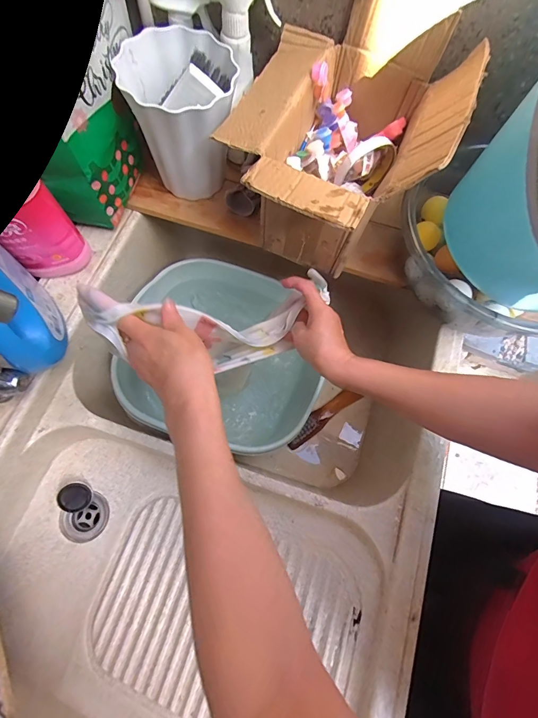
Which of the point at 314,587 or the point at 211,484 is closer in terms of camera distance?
the point at 211,484

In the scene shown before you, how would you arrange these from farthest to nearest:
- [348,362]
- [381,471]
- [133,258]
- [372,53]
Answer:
[381,471], [133,258], [372,53], [348,362]

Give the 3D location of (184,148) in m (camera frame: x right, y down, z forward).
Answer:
(-0.105, -0.261, 0.446)

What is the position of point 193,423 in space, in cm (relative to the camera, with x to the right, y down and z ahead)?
(-5.9, 5.0, 28.0)

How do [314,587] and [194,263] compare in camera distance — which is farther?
[194,263]

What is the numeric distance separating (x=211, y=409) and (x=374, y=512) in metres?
0.278

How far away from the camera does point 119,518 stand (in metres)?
0.508

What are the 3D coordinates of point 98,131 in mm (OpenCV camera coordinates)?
(-206, -275, 433)

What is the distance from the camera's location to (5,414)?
1.429 feet

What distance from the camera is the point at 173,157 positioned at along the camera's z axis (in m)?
0.470

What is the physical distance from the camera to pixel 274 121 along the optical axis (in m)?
0.396

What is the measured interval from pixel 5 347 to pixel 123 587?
13.35 inches

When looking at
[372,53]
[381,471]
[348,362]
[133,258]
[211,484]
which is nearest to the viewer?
[211,484]

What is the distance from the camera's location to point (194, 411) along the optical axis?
28.4 cm

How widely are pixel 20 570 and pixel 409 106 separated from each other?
0.806 metres

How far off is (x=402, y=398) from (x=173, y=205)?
0.427 m

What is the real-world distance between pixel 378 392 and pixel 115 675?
46.4 centimetres

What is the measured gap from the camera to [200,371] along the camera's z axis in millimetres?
304

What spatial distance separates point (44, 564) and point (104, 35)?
0.645 meters

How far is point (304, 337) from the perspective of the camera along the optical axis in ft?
1.349

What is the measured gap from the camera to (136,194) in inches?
21.51

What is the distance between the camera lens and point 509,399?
32.8 centimetres

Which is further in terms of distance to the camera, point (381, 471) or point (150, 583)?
point (381, 471)
